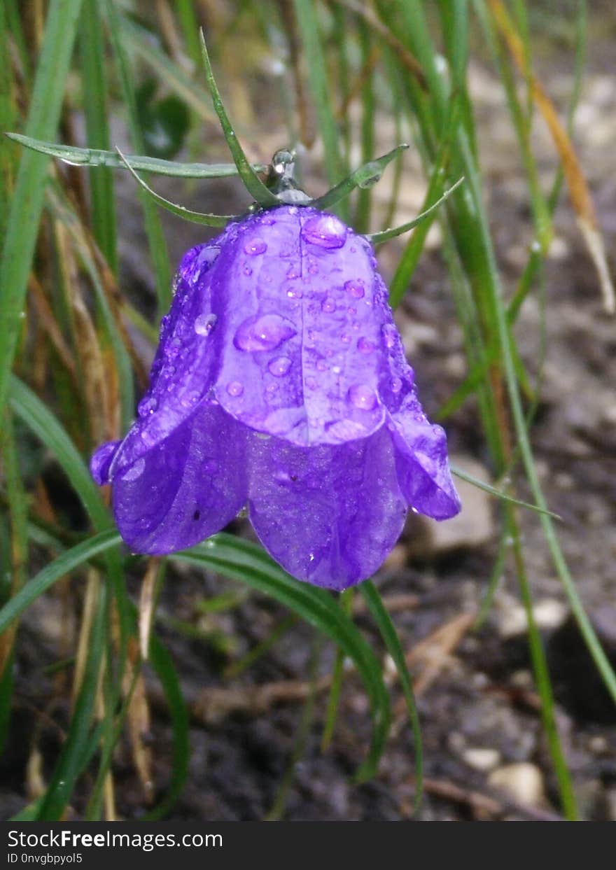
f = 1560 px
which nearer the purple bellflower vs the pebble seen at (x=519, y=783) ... The purple bellflower.
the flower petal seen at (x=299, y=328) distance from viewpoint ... 86mm.
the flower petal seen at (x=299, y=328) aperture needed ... 9mm.
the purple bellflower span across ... 21mm.
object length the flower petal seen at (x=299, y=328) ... 13mm.
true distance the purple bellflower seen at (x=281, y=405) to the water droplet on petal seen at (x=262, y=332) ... 5mm.
